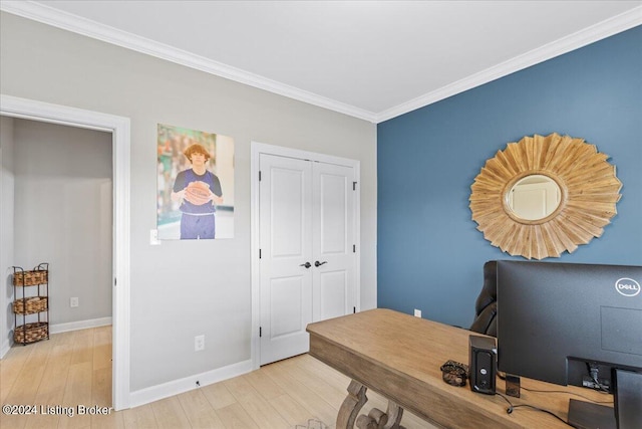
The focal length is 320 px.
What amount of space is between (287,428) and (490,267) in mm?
1705

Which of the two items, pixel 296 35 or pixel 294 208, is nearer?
pixel 296 35

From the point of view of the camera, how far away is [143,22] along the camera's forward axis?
6.98ft

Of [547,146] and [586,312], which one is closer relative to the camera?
[586,312]

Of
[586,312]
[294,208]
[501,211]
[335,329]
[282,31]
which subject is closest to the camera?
[586,312]

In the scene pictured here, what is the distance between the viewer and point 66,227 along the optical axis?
3.87m

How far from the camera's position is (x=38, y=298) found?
3471 mm

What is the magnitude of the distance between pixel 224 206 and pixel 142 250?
70 centimetres

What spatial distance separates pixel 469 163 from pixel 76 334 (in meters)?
4.77

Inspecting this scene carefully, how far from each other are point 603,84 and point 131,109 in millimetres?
3355

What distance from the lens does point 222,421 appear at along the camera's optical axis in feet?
6.91

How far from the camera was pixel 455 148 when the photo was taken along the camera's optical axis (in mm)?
3076

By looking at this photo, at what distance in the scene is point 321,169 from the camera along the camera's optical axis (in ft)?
11.2

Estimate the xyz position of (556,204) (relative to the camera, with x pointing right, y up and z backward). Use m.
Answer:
(1.76, 0.08, -2.36)

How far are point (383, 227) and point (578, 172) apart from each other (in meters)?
1.95

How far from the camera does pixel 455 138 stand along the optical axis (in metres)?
3.08

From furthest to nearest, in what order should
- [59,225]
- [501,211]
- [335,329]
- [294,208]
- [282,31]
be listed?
1. [59,225]
2. [294,208]
3. [501,211]
4. [282,31]
5. [335,329]

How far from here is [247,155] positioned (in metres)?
2.87

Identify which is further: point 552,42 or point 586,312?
point 552,42

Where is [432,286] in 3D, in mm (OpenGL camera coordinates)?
(1142, -737, -3223)

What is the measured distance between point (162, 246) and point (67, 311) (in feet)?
8.46

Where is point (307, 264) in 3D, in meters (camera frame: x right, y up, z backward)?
(-0.14, -0.52, -3.28)

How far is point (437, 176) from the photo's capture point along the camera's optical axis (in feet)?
10.6
